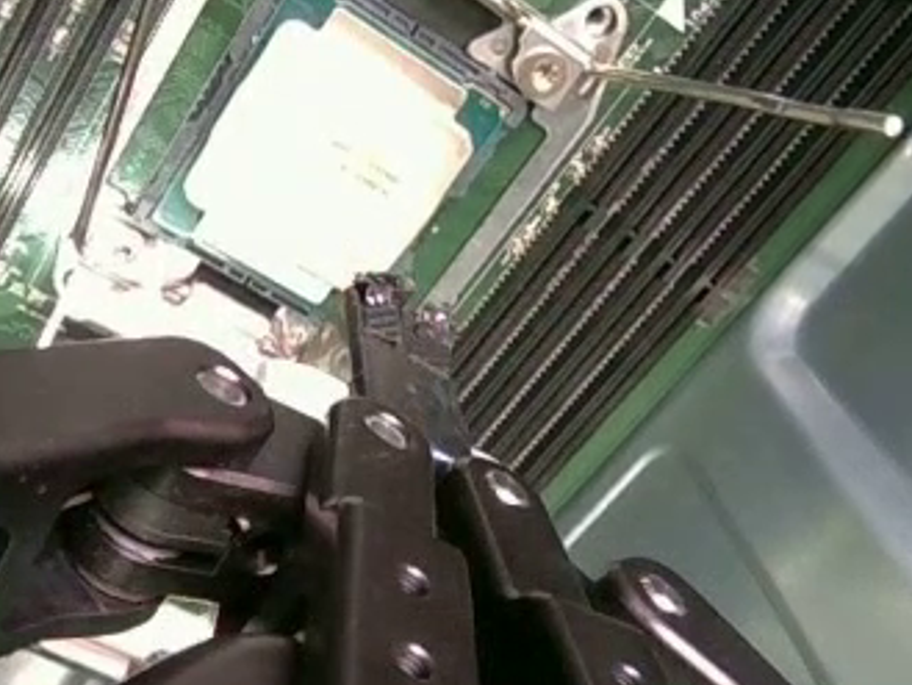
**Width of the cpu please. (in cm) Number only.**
4

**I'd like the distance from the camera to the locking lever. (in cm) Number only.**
15

